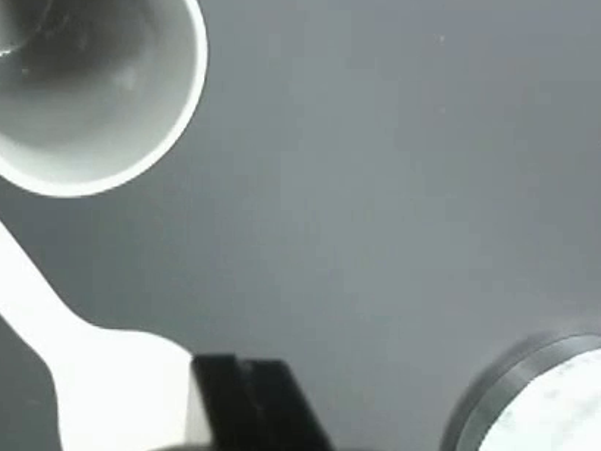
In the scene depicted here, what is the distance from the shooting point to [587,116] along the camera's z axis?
0.651 metres

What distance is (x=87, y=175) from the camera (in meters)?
0.357

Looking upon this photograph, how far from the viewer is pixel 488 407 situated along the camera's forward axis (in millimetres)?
708

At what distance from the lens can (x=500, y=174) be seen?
63.8cm

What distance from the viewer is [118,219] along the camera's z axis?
52.3 cm

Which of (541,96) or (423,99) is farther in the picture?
(541,96)

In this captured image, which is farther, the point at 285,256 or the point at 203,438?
the point at 285,256

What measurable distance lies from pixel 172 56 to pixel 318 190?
0.219 m

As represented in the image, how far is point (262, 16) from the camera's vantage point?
0.517 meters

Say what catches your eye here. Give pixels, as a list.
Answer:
- spoon (52, 325)

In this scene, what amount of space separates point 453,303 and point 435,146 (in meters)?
0.108

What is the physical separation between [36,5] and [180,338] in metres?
0.209

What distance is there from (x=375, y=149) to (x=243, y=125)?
8.2 cm

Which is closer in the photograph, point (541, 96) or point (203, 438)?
point (203, 438)

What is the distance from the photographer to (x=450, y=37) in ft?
1.900

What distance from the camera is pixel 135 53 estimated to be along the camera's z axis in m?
0.394

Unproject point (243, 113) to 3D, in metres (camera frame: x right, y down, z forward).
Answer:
(-0.029, -0.054, 0.534)

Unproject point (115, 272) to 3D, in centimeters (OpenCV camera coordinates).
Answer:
(-9.2, 2.3, 53.4)
